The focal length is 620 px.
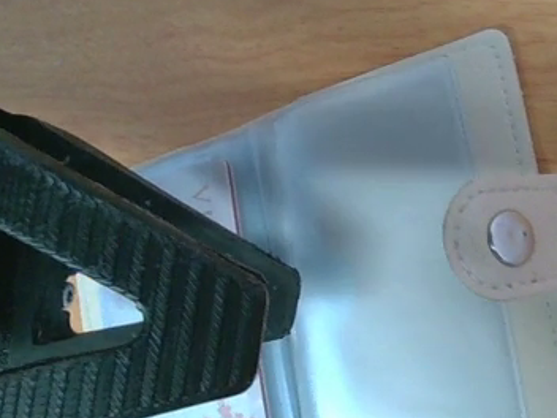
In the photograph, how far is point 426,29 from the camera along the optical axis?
0.159 meters

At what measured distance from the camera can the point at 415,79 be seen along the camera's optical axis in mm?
157

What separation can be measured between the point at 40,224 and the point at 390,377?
102 millimetres

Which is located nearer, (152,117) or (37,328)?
(37,328)

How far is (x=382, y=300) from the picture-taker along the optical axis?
15.5 cm

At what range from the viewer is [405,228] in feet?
0.503

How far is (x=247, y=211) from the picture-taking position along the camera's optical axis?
180 millimetres

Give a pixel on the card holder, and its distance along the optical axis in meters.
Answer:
(399,273), 0.153 meters

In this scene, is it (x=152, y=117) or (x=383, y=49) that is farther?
(x=152, y=117)

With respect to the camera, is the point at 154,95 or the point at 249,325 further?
the point at 154,95

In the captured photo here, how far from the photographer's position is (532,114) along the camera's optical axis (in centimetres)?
14.1

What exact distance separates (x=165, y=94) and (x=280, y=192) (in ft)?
0.202

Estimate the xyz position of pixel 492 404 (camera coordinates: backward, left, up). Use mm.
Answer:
(-137, -50, -45)

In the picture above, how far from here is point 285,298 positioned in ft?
0.475

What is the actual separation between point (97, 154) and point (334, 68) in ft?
0.218

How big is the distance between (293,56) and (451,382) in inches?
3.96

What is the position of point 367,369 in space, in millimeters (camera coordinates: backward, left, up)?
(-156, -23, -41)

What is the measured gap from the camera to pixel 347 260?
161 millimetres
